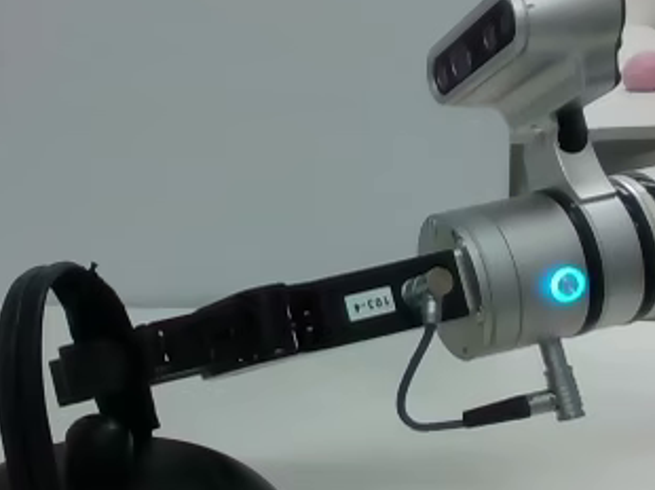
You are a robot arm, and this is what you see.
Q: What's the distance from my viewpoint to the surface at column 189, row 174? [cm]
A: From the lens, the surface at column 189, row 174 is about 83.0 centimetres away.
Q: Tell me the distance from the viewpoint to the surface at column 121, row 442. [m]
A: The distance between the lens and the surface at column 121, row 442 is 0.382 metres.
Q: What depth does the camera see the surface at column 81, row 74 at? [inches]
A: The surface at column 81, row 74 has a depth from the camera of 32.2 inches.
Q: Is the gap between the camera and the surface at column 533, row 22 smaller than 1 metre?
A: Yes.
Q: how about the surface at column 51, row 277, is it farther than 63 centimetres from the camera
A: No.
